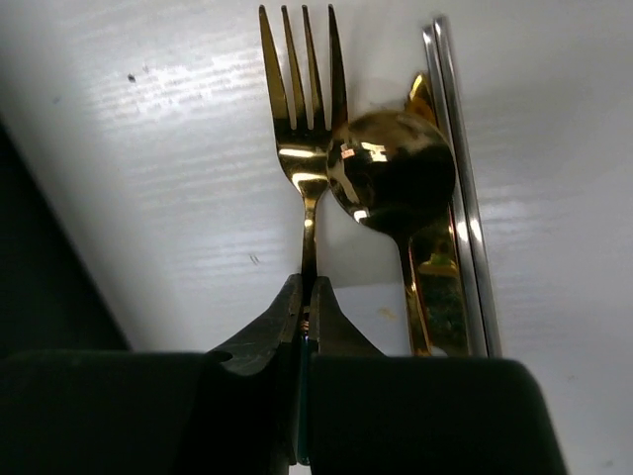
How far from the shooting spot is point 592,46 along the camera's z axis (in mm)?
109

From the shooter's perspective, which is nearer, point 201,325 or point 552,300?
point 552,300

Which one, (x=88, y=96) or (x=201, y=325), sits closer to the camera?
(x=88, y=96)

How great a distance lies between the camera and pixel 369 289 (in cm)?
15.2

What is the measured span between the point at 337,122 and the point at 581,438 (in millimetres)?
183

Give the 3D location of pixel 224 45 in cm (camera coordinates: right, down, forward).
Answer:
(-3.1, -5.8, 11.7)

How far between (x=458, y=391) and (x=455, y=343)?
130 millimetres

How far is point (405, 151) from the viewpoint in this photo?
0.108 metres

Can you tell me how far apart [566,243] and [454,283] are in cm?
4.1

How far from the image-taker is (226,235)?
0.482 feet

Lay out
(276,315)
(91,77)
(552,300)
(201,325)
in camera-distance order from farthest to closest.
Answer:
(201,325), (552,300), (91,77), (276,315)

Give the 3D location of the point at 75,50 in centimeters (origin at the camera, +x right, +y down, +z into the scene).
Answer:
(-7.9, -5.8, 12.1)

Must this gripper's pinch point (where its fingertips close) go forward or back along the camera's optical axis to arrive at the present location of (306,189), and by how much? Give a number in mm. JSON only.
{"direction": "back", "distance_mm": 19}

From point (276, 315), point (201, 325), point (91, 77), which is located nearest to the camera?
point (276, 315)

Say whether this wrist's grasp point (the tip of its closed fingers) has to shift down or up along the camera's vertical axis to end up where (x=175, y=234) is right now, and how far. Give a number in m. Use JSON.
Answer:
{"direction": "up", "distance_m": 0.019}

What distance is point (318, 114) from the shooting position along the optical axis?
0.119m

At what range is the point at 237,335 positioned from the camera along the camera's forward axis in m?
0.088

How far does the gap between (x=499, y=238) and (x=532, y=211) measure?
0.014 metres

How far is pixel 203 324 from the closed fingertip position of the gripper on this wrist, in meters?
0.054

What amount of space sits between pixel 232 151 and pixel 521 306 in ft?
0.402

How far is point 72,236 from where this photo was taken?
0.153m

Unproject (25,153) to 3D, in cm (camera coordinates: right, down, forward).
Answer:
(-10.8, -2.9, 13.9)

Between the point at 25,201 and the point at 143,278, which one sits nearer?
the point at 25,201

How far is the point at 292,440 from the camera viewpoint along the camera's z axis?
0.069m

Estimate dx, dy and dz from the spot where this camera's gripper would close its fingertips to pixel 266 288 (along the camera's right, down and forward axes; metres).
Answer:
(-0.018, 0.003, 0.007)

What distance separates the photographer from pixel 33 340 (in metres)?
0.132

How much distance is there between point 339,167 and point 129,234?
9.1 cm
